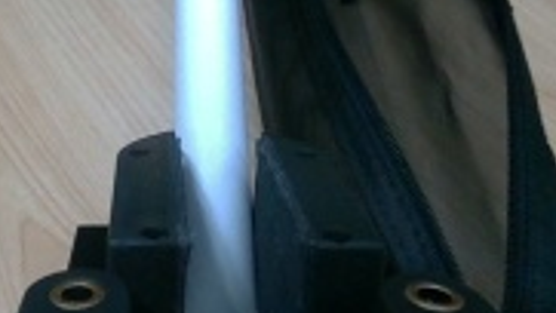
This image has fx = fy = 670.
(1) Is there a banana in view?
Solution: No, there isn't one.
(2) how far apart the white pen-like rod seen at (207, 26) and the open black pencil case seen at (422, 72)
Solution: 6.5 in
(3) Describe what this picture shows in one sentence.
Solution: A white rod lies between two black gripper jaws, beside what looks like an open dark pouch on a light wood-grain surface.
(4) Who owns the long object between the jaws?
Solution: The photo can't tell.
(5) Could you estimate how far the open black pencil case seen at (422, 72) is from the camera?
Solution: 11.1 in
